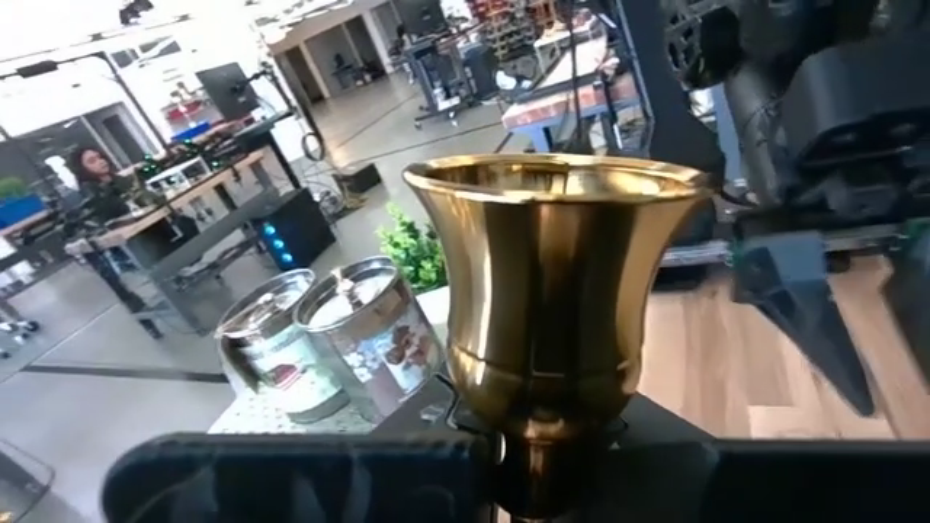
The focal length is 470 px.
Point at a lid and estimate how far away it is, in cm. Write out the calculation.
Position in the image: (259, 313)
Opposite edges: (216, 333), (312, 285)
Size in pixels = sqrt((312 - 216)^2 + (333 - 285)^2) = 107 px
Real size: about 7.2 cm
Distance from the camera = focal length * real size / size in pixels = 470 * 7.2 / 107 = 31.6 cm
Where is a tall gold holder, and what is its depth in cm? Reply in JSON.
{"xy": [557, 224], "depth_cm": 5.8}
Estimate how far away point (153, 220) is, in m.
3.11
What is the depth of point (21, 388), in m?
3.62
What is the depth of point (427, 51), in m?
5.04
